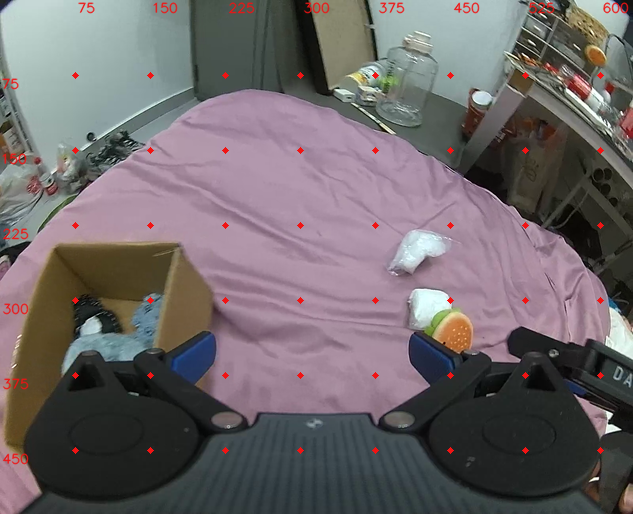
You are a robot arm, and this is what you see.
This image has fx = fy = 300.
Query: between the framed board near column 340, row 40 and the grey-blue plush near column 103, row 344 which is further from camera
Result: The framed board
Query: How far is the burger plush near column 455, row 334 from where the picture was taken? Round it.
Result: 0.25 meters
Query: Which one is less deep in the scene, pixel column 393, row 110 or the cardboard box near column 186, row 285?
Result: The cardboard box near column 186, row 285
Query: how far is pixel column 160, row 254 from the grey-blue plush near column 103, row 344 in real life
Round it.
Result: 0.09 meters
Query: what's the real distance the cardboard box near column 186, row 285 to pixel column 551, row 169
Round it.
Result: 0.86 meters
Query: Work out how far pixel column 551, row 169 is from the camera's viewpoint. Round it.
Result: 0.57 meters
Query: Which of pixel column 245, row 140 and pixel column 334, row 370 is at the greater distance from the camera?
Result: Pixel column 245, row 140
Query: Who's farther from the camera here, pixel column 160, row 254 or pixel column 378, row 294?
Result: Pixel column 378, row 294
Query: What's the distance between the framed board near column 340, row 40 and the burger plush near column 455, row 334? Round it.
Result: 0.78 meters
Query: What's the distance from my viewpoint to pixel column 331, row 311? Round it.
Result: 0.29 meters
